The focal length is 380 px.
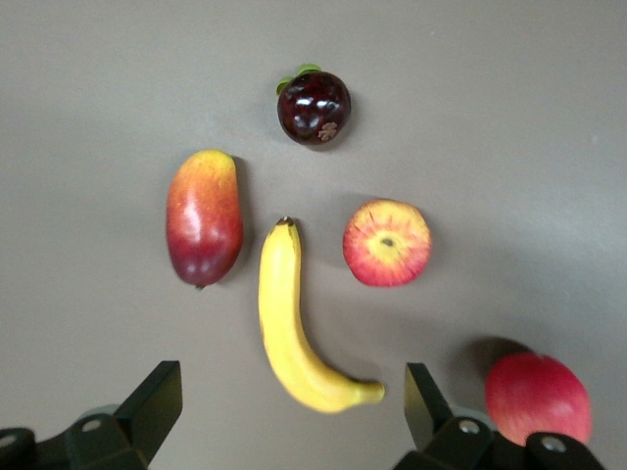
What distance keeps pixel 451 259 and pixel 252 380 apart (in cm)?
23.0

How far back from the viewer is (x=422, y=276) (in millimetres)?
351

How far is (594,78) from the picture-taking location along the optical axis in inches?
12.31

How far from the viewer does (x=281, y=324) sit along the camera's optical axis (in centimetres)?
33.5

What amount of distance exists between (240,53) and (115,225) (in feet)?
0.695

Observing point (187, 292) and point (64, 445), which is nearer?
point (64, 445)

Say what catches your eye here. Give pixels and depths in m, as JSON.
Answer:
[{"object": "apple", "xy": [387, 243], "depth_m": 0.288}, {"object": "banana", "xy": [293, 323], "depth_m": 0.339}]

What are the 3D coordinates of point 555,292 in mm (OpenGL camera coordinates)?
(214, -47, -337)

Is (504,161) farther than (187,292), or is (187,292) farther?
(187,292)

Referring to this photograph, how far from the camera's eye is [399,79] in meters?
0.333

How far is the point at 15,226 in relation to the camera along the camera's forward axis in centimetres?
40.1

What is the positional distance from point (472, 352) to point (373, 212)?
17.4 centimetres

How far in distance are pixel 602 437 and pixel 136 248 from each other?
0.481 m

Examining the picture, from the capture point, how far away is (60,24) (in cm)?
36.7

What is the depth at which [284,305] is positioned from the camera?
1.094 feet

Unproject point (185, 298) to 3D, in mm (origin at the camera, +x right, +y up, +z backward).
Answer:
(-134, -60, -386)

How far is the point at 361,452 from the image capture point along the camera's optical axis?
1.248ft
